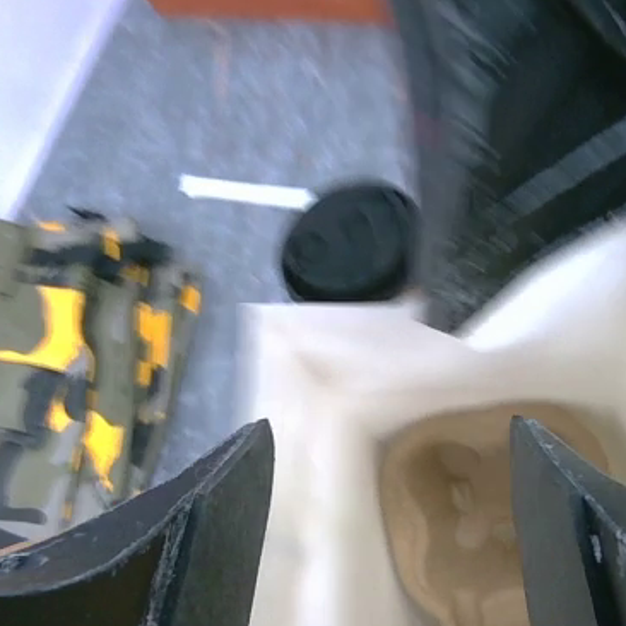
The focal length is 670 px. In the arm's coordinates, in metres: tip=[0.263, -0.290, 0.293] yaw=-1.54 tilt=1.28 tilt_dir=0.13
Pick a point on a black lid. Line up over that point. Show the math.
Black lid: pixel (346, 252)
Spot straight below the gripper: (535, 551)
Error right in the picture ≈ -0.078 m
Error up in the picture ≈ 0.152 m
Picture right, in the arm's axes = (cos(yaw), sin(yaw)) = (cos(-1.54), sin(-1.54)) = (0.031, -1.000)
Picture up, in the arm's axes = (-sin(yaw), cos(yaw)) = (1.000, 0.031)
Move = error right × picture right + error up × picture up = -0.078 × (0.031, -1.000) + 0.152 × (1.000, 0.031) = (0.150, 0.083) m
Target = tip + move = (0.263, -0.290) + (0.150, 0.083) = (0.413, -0.207) m
Length of the move = √(0.150² + 0.083²) = 0.171 m
Lined up before the move (within 0.02 m)? 0.171 ≥ 0.02, so no
